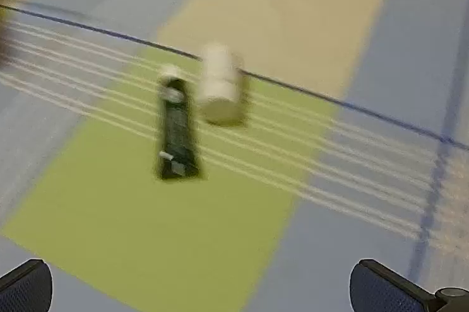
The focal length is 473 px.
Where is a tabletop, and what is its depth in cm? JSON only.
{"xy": [134, 236], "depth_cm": 25.9}
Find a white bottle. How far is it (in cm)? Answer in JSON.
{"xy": [222, 82], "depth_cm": 29.1}
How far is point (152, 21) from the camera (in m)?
0.363
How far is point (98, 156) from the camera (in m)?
0.294
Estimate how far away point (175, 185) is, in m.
0.276
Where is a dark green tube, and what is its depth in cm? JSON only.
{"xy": [177, 126], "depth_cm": 29.0}
